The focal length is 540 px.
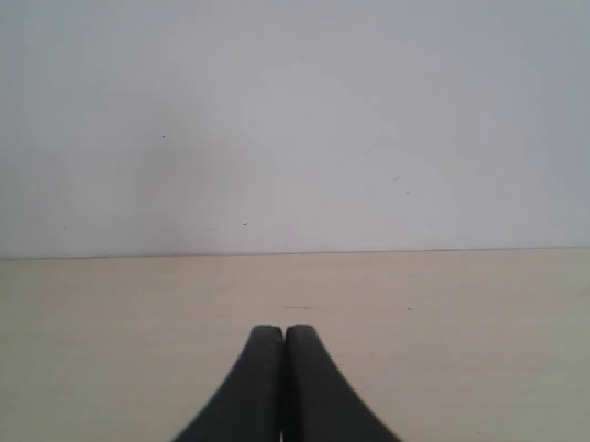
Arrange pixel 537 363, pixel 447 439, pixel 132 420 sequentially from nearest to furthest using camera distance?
1. pixel 447 439
2. pixel 132 420
3. pixel 537 363

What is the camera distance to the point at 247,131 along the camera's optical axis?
0.66 m

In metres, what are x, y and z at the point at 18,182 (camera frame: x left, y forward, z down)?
(0.366, 0.711, -0.051)

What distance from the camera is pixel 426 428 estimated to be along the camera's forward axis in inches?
16.39

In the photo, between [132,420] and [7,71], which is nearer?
[132,420]

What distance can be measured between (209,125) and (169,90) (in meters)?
0.06

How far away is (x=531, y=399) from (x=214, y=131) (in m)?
0.44

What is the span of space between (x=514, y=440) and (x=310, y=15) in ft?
1.51

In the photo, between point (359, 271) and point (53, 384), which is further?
point (359, 271)

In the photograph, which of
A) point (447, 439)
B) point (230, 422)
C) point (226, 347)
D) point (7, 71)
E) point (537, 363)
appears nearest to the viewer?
point (230, 422)

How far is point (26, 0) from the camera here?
0.62 meters

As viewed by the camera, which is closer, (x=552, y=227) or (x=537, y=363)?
(x=537, y=363)

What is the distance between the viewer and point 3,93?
2.189 ft

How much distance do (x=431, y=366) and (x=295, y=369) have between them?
419 millimetres

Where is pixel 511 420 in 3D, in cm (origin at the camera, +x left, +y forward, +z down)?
(-16.3, 41.9, 15.1)

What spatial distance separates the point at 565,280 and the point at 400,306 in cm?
19.4

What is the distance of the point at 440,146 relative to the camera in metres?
0.65

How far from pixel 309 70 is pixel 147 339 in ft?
1.14

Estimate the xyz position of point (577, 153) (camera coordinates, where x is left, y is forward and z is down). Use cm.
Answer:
(-32.7, 64.0, -7.9)

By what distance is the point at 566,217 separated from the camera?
2.204 ft

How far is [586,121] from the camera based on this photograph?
24.60 inches

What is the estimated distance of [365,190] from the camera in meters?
0.68

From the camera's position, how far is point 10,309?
2.022 ft
